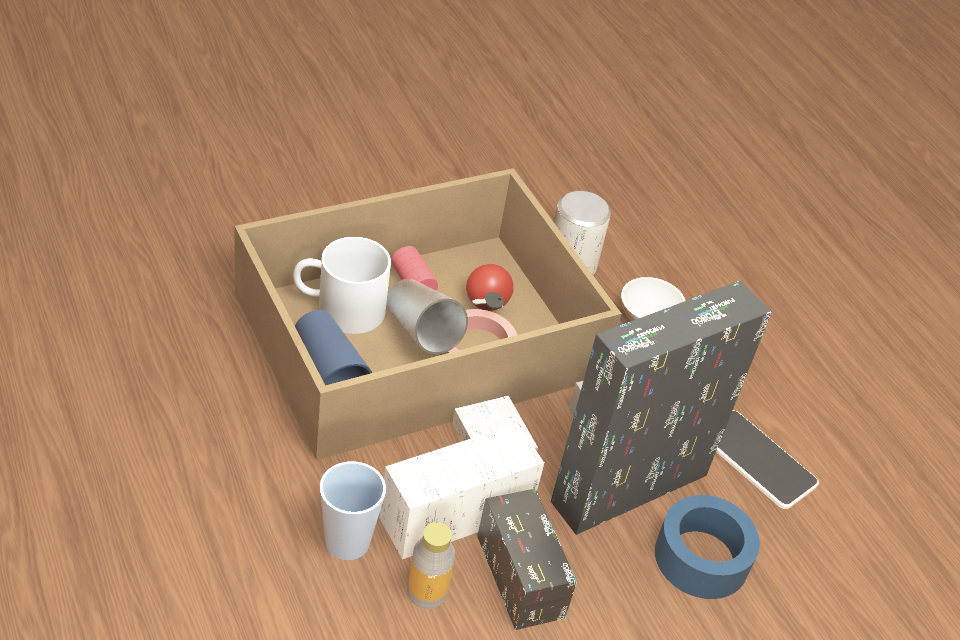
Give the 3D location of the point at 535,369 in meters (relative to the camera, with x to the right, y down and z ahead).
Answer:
(0.069, 0.062, 1.642)

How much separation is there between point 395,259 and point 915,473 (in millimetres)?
734

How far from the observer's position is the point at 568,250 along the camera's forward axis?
171.4 cm

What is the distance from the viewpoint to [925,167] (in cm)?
215.9

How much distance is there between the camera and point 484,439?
4.921 feet

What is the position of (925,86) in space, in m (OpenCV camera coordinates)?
(0.790, -0.414, 2.335)

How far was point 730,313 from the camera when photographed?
4.649ft

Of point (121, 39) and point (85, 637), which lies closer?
point (85, 637)

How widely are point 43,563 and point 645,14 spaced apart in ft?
4.855

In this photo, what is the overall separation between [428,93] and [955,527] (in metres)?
1.043

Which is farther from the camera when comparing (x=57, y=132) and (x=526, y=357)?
(x=57, y=132)

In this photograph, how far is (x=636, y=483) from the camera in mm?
1534

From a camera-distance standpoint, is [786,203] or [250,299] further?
[786,203]

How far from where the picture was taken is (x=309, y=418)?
1553mm

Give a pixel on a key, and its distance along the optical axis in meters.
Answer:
(491, 300), 1.729 meters

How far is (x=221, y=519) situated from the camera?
149.2cm

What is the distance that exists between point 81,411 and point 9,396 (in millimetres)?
89

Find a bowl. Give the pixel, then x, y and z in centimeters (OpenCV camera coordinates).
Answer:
[648, 297], at (23.5, -3.1, 183.4)

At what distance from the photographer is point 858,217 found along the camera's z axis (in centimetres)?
204.1
